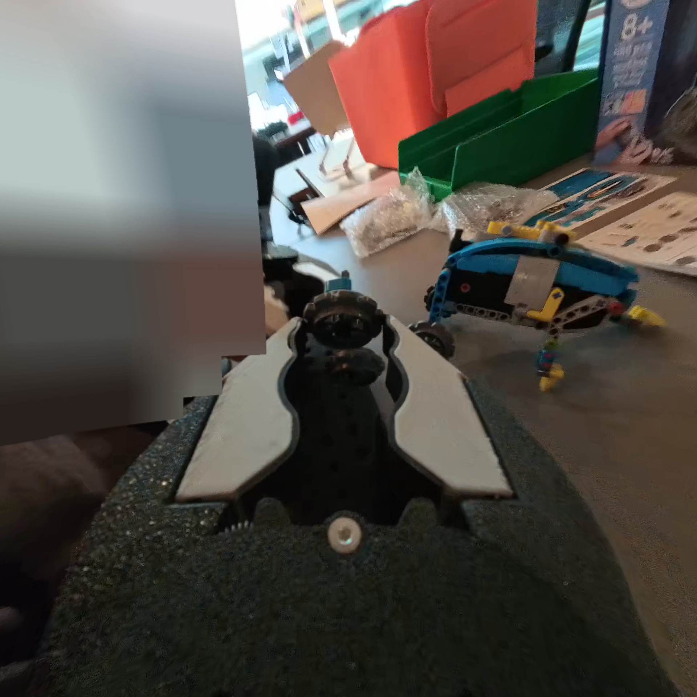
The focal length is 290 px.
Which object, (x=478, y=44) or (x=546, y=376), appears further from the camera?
(x=478, y=44)

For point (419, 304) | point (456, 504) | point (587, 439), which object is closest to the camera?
point (456, 504)

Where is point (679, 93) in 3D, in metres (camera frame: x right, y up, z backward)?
(0.383, 0.296, -0.339)

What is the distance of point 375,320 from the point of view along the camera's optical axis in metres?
0.138

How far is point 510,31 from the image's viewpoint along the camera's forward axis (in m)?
0.545

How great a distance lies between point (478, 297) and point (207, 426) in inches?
8.08

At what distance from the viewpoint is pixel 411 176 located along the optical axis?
0.516 metres

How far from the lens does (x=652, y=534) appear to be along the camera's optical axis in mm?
154

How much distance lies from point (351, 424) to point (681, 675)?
19.8 cm

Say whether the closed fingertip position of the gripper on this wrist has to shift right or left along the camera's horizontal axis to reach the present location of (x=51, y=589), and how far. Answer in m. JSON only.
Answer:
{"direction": "left", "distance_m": 0.207}

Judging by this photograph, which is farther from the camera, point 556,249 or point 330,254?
point 330,254

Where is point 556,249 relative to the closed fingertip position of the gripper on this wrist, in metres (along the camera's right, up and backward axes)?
(0.140, 0.051, -0.044)

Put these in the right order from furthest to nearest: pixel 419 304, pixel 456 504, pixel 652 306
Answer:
pixel 419 304 > pixel 652 306 > pixel 456 504

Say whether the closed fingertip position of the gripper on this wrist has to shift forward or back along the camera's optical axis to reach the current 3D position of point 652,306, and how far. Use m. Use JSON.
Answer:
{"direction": "forward", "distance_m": 0.097}

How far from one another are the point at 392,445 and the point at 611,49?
588 millimetres

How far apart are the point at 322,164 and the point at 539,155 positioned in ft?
2.717

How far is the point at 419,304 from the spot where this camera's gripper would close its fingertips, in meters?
0.231

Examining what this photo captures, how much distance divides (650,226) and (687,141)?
157 millimetres

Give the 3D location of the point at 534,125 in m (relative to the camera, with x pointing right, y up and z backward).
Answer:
(0.275, 0.329, -0.431)

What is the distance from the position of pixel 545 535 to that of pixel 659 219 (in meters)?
0.431

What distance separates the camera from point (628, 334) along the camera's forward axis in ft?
0.779

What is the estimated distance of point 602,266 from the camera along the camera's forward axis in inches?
7.20

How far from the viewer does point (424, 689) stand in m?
0.037

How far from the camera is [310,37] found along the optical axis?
4.545m

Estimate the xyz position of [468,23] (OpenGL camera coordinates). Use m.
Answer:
(0.210, 0.569, -0.512)

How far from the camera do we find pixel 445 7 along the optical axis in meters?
0.487

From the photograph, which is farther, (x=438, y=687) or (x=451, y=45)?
(x=451, y=45)
